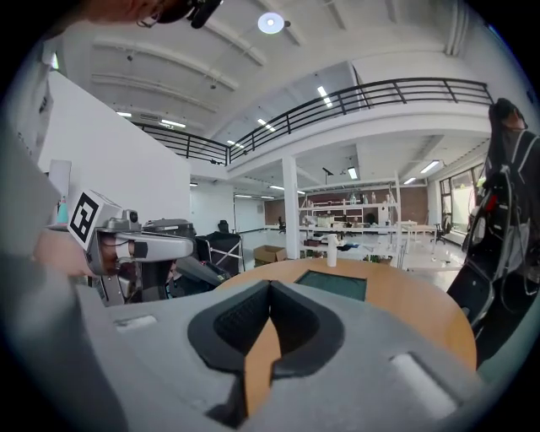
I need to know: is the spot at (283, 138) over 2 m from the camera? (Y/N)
Y.
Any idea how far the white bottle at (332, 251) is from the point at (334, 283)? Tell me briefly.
~0.30 m
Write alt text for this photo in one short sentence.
Wide-angle view over a grey gripper toward a wooden table in a bright, white-walled workspace.
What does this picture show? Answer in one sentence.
A fisheye camera looks past a gripper with black fingers at a rounded wooden table holding a dark green flat item and a white bottle, with shelves and a railed upper level in the large room behind.
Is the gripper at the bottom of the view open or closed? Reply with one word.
Open
